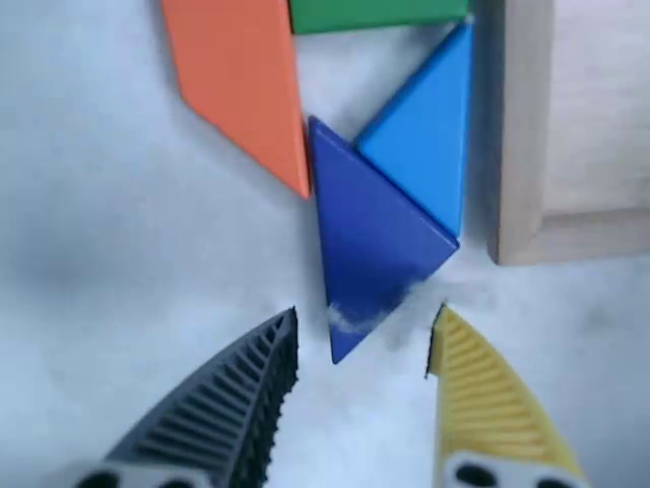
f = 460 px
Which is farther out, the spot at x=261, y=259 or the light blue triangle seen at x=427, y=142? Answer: spot at x=261, y=259
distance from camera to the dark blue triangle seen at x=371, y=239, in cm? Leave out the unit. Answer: 11.4
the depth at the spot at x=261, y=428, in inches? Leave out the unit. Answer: 3.6
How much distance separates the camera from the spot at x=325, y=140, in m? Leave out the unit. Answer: 0.104
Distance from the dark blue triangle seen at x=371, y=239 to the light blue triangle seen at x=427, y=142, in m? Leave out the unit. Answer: 0.026
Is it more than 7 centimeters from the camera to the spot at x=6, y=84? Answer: Yes
